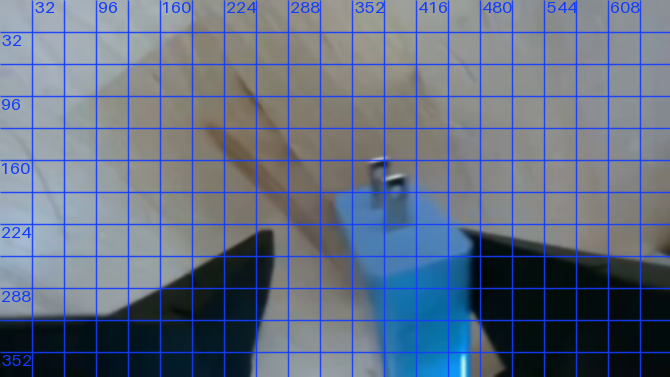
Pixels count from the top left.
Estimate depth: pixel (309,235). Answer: approximately 124 mm
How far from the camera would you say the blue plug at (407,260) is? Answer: approximately 79 mm
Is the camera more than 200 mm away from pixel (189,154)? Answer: no
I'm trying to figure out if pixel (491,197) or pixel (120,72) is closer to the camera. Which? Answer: pixel (120,72)
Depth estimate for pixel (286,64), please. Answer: approximately 99 mm
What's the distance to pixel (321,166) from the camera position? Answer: approximately 114 mm
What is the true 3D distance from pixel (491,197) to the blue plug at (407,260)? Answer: approximately 70 mm
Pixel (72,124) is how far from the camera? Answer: approximately 95 mm
